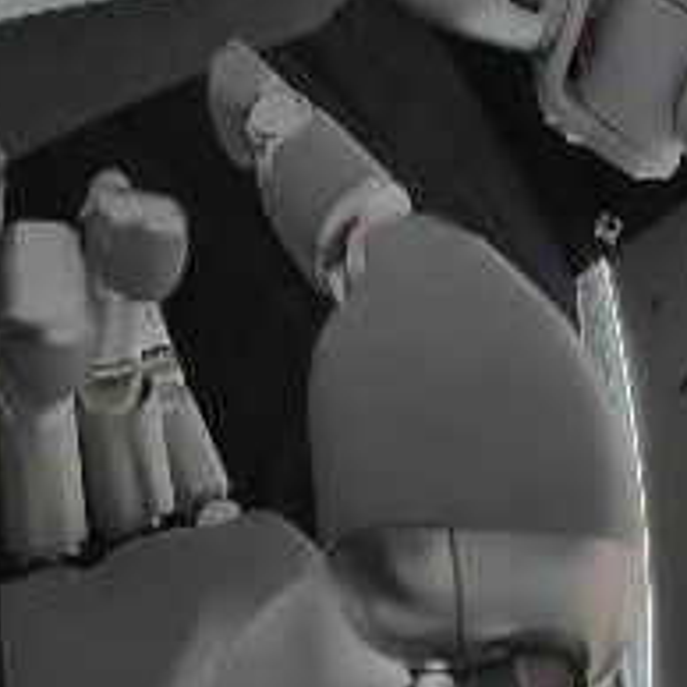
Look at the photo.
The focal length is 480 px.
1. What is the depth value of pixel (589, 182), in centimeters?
239.7
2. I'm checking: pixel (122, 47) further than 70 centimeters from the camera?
No
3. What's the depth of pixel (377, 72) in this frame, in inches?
69.9
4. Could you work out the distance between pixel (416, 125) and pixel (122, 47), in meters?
1.753
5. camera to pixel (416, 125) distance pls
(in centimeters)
188.2
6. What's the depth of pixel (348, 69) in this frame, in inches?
64.8
